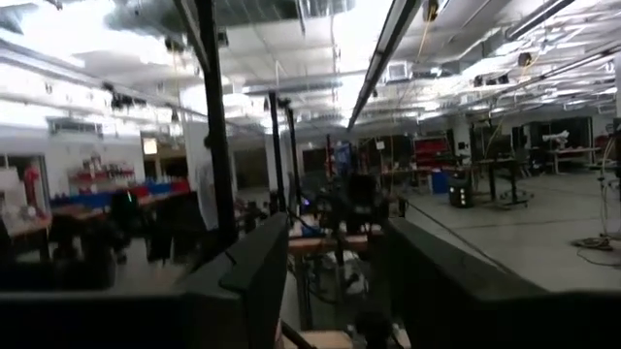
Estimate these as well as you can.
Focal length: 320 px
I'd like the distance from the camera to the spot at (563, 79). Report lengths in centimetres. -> 536.1 cm
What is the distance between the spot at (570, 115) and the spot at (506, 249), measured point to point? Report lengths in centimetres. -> 341.1 cm
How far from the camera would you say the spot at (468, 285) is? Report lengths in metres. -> 0.060 m
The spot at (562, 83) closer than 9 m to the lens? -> Yes
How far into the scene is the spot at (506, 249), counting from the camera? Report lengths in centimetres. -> 392.3 cm
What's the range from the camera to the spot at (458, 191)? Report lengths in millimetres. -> 6319 mm
